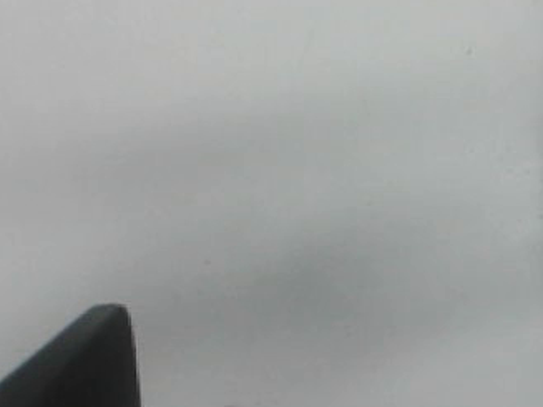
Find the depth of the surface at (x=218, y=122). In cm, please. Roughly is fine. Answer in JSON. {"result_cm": 30}
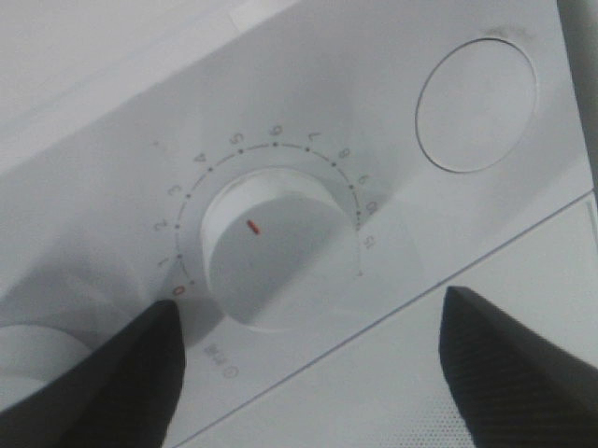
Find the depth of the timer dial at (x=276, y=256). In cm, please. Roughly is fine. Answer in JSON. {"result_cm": 11}
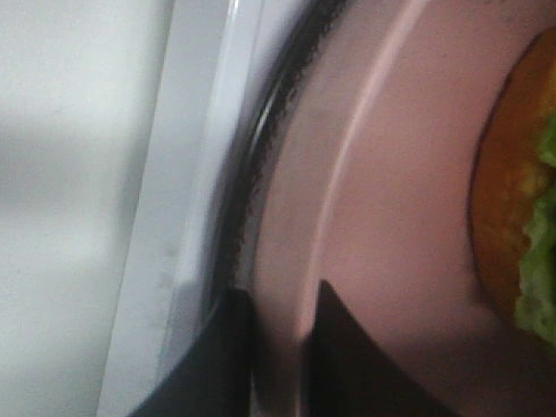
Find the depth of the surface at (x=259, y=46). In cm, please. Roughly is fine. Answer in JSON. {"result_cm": 13}
